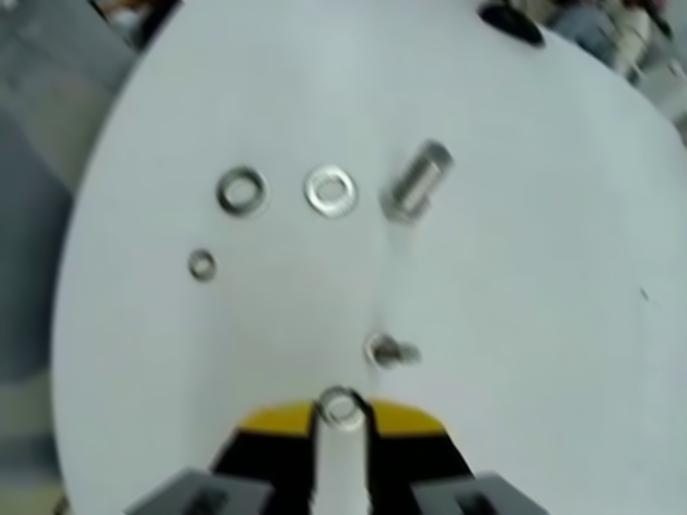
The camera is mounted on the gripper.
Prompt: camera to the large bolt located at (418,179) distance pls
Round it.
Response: 17 cm

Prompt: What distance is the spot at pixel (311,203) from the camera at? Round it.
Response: 21 cm

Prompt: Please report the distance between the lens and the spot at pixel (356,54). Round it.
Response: 26 cm

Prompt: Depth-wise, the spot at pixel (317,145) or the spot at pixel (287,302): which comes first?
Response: the spot at pixel (287,302)

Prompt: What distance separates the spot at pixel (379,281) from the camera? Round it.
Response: 20 cm

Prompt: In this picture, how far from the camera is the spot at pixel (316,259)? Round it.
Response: 20 cm

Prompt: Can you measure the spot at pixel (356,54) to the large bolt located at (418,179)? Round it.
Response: 18 cm

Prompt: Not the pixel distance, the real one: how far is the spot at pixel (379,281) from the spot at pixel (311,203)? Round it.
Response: 7 cm

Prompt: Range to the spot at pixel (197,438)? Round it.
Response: 16 cm

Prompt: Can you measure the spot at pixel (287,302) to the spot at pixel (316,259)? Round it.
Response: 3 cm

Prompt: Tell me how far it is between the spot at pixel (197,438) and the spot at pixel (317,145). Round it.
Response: 22 cm

